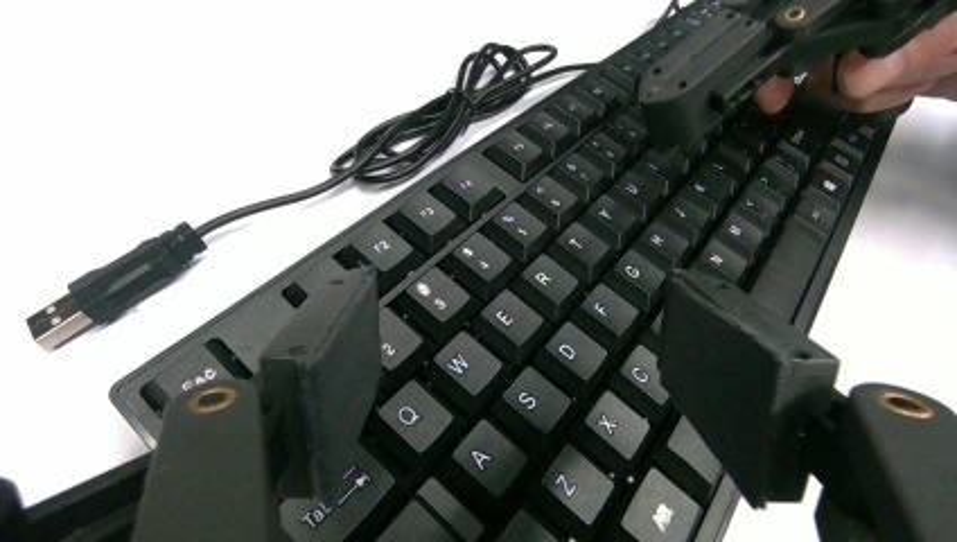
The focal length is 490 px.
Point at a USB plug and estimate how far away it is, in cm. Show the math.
Location: (113, 287)
Edge pixels: (106, 268), (127, 305)
Apparent size = sqrt((127 - 106)**2 + (305 - 268)**2) = 43 px
Actual size ~ 1.2 cm
Distance from the camera = focal length * actual size / apparent size = 490 * 1.2 / 43 = 13.7 cm
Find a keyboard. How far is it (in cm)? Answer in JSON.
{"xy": [533, 443], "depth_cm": 11.9}
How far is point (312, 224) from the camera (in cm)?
16.8
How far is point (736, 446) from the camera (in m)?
0.07
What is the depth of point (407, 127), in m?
0.20
